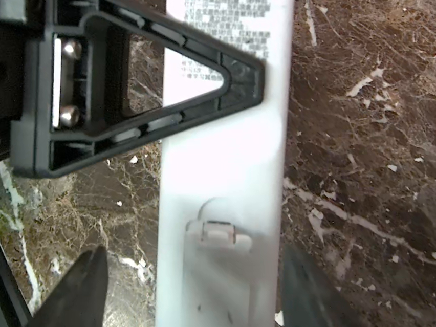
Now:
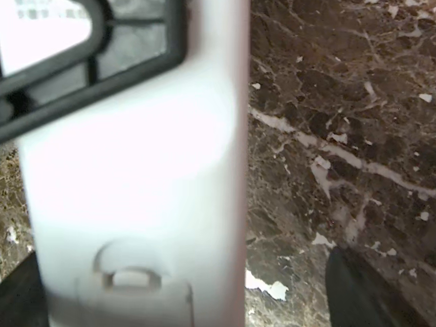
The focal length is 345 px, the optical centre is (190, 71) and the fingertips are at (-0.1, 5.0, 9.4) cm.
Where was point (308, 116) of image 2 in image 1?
[306, 177]
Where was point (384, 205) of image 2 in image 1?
[364, 249]
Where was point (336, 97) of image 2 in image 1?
[327, 164]
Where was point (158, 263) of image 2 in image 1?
[234, 217]
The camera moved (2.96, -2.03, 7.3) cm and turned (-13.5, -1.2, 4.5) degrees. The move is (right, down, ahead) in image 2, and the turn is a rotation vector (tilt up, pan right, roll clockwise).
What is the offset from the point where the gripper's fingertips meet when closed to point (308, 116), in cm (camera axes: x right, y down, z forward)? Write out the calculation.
Match in image 1: (306, 177)
Lens distortion: small, but non-square pixels can throw off triangulation
Depth ≈ 21.0 cm
Right of the camera = (x − centre x) × depth ÷ focal length = (308 − 190) × 21.0 ÷ 345 = 7.2 cm
Down from the camera = (y − centre y) × depth ÷ focal length = (116 − 71) × 21.0 ÷ 345 = 2.7 cm
From the fingertips = (right, down, depth) − fingertips = (7.2, 2.7, 21.0) − (-0.1, 5.0, 9.4) = (7.3, -2.3, 11.6) cm
Between the fingers? no
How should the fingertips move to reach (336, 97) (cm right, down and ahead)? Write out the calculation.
Match in image 1: (327, 164)
Lens distortion: small, but non-square pixels can throw off triangulation
Depth ≈ 20.8 cm
Right of the camera = (x − centre x) × depth ÷ focal length = (336 − 190) × 20.8 ÷ 345 = 8.8 cm
Down from the camera = (y − centre y) × depth ÷ focal length = (97 − 71) × 20.8 ÷ 345 = 1.6 cm
From the fingertips = (right, down, depth) − fingertips = (8.8, 1.6, 20.8) − (-0.1, 5.0, 9.4) = (8.9, -3.4, 11.4) cm
Between the fingers? no
